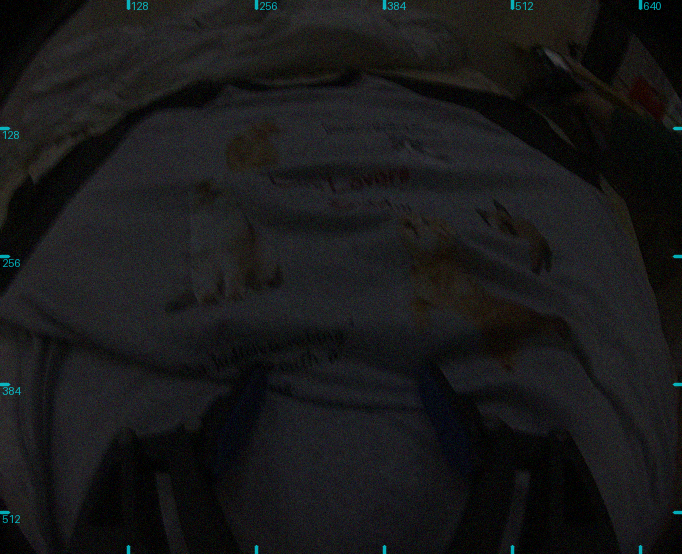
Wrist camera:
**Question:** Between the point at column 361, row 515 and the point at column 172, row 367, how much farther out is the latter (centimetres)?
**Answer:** 2.0 cm.

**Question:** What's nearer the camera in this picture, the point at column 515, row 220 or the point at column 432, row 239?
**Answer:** The point at column 432, row 239.

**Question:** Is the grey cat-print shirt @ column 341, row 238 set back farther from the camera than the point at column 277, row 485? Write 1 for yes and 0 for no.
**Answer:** 1

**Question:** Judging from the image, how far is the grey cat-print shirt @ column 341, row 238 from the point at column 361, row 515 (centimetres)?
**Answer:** 12.7 cm.

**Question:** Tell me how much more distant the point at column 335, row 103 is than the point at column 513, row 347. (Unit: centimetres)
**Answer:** 9.0 cm.

